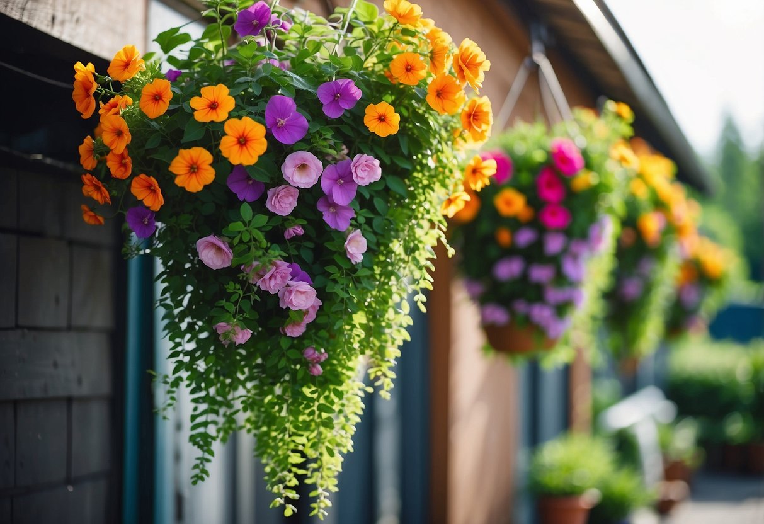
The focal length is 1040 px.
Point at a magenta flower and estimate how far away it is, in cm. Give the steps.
Pixel: (285, 120)
Endpoints: (271, 96), (297, 140)
Size in pixels = sqrt((297 - 271)^2 + (140 - 96)^2) = 51 px
Real size ≈ 5.4 cm
Depth = focal length * real size / size in pixels = 1040 * 5.4 / 51 = 110.1 cm
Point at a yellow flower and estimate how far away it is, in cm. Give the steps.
Pixel: (470, 64)
Endpoints: (465, 38), (476, 91)
Size in pixels = sqrt((476 - 465)^2 + (91 - 38)^2) = 54 px
Real size ≈ 6.2 cm
Depth = focal length * real size / size in pixels = 1040 * 6.2 / 54 = 119.4 cm
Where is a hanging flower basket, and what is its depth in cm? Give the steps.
Pixel: (541, 228)
Endpoints: (509, 350), (575, 111)
Size in pixels = sqrt((575 - 509)^2 + (350 - 111)^2) = 248 px
Real size ≈ 42.7 cm
Depth = focal length * real size / size in pixels = 1040 * 42.7 / 248 = 179.1 cm
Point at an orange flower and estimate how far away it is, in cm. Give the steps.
Pixel: (84, 89)
Endpoints: (81, 62), (85, 118)
Size in pixels = sqrt((85 - 81)^2 + (118 - 62)^2) = 56 px
Real size ≈ 6.0 cm
Depth = focal length * real size / size in pixels = 1040 * 6.0 / 56 = 111.4 cm
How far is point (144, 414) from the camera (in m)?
1.517
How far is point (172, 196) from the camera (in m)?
1.143
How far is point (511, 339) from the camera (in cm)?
186.5
